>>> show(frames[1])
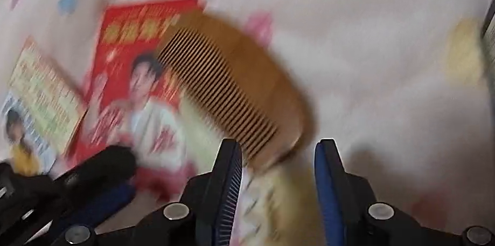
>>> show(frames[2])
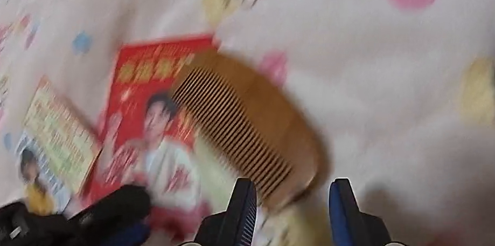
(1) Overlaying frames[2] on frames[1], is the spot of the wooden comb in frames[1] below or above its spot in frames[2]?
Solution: above
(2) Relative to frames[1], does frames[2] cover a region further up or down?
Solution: up
